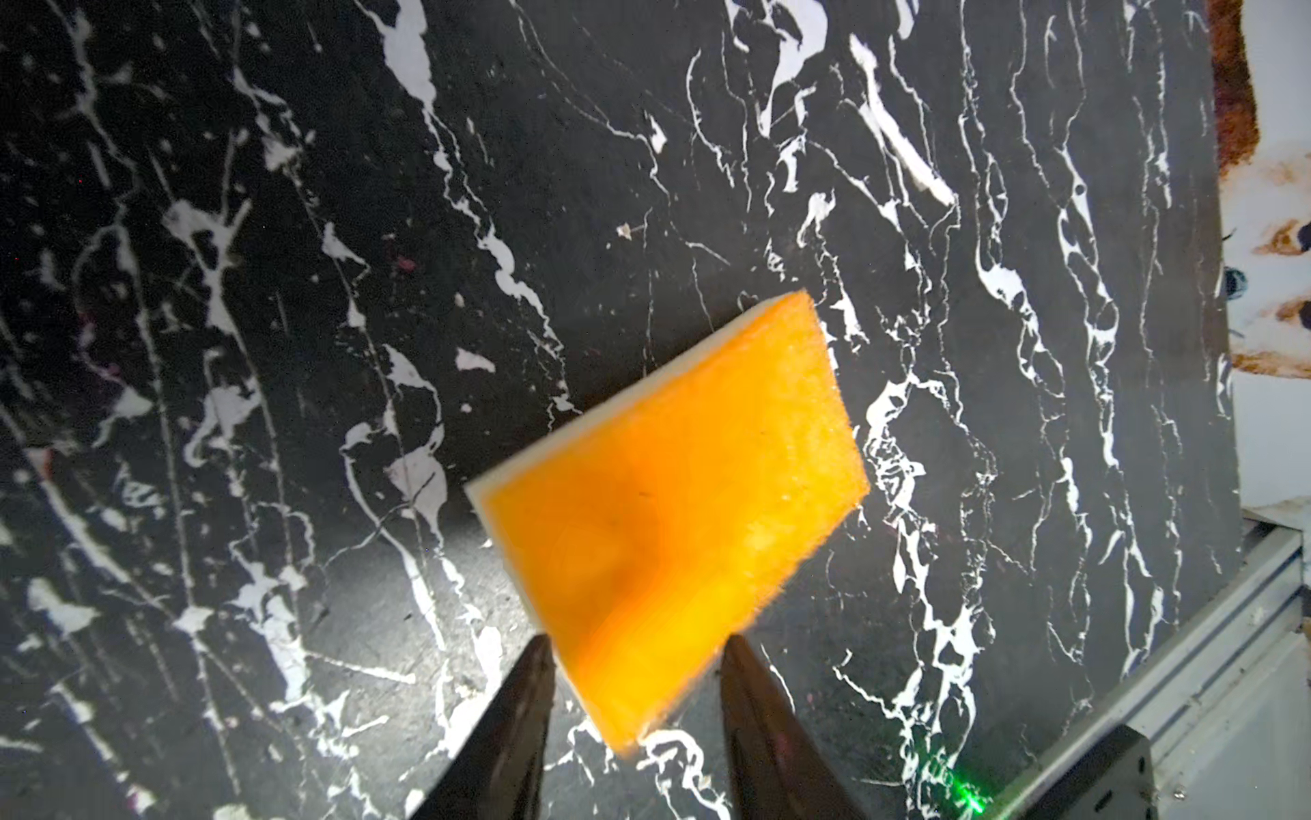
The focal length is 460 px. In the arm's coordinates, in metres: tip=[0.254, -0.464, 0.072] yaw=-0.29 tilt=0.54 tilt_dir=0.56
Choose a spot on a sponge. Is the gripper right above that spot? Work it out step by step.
Sponge: pixel (674, 512)
Spot straight below the gripper: (611, 611)
Gap right in the image ≈ 0.019 m
Gap up in the image ≈ 0.020 m
Image right, in the arm's axes = (cos(yaw), sin(yaw)) = (cos(-0.29), sin(-0.29)) = (0.958, -0.286)
Image up, in the arm's axes = (-sin(yaw), cos(yaw)) = (0.286, 0.958)
Move = gap right · image right + gap up · image up = 0.019 · (0.958, -0.286) + 0.020 · (0.286, 0.958) = (0.024, 0.014) m
New position = tip + move = (0.254, -0.464) + (0.024, 0.014) = (0.278, -0.450) m
Length of the move = √(0.024² + 0.014²) = 0.028 m
Lined up (within 0.02 m)? 0.028 ≥ 0.02, so no
